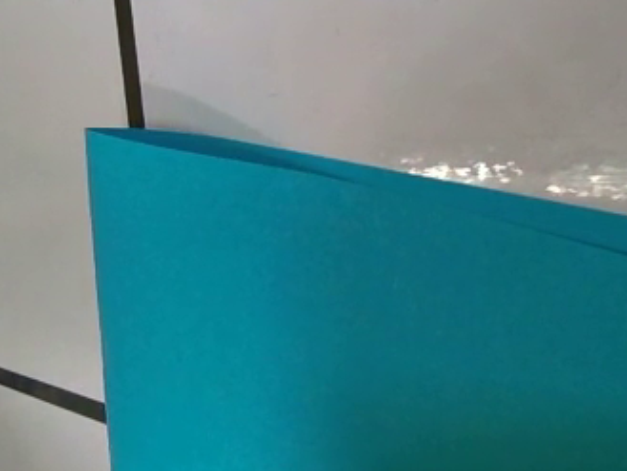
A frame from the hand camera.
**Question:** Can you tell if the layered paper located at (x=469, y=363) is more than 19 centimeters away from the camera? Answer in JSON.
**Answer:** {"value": false}

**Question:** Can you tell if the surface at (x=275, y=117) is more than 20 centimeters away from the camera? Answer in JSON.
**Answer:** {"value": false}

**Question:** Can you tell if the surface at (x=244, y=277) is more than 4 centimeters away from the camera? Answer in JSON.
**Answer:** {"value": true}

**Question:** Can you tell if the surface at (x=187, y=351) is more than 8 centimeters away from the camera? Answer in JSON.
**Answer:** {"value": true}

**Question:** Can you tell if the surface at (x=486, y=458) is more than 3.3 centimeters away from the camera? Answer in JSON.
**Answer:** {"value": true}

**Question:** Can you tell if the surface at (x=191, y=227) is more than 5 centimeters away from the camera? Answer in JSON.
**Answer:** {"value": true}

